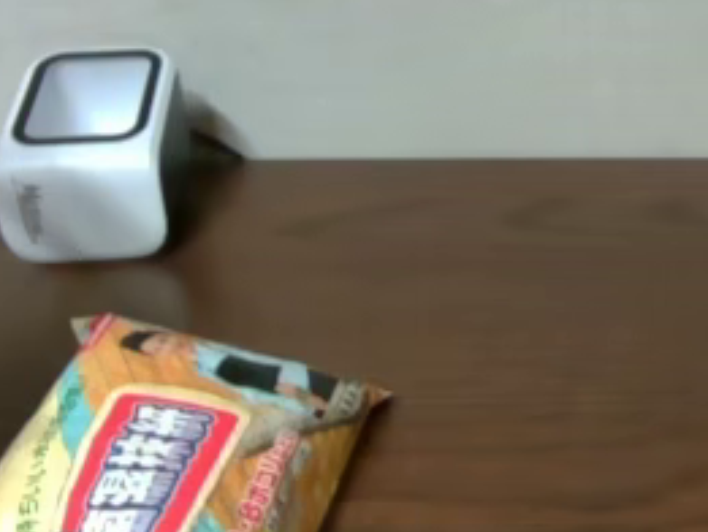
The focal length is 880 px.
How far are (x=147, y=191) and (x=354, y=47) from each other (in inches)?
6.77

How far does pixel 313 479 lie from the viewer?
1.014 ft

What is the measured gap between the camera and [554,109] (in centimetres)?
58.2

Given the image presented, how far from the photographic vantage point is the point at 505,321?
0.42 meters

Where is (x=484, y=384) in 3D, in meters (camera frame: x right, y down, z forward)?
(0.058, 0.052, 0.383)

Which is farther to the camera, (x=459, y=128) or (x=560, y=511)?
(x=459, y=128)

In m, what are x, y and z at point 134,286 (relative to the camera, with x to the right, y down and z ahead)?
(-0.112, 0.011, 0.496)

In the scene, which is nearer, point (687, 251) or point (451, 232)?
point (687, 251)

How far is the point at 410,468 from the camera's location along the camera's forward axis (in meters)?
0.34

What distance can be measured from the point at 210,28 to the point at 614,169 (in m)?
0.28

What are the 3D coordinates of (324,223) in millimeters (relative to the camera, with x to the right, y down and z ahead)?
(-15, -25, 538)

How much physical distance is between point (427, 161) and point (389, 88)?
0.178 ft

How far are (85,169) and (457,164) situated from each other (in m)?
0.23

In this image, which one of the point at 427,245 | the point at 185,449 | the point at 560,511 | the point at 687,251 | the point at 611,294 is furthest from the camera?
the point at 427,245

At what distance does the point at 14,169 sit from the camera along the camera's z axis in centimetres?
50.5

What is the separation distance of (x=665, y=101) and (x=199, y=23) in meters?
0.31

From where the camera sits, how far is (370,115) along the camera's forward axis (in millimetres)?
608

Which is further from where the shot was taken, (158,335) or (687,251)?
(687,251)

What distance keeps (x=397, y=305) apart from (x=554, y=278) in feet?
0.28

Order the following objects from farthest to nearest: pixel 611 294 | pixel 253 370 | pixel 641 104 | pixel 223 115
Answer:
pixel 223 115 > pixel 641 104 > pixel 611 294 > pixel 253 370

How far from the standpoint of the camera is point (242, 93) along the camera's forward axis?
618 millimetres

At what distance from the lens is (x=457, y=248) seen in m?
0.49

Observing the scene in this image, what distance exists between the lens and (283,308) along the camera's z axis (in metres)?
0.46
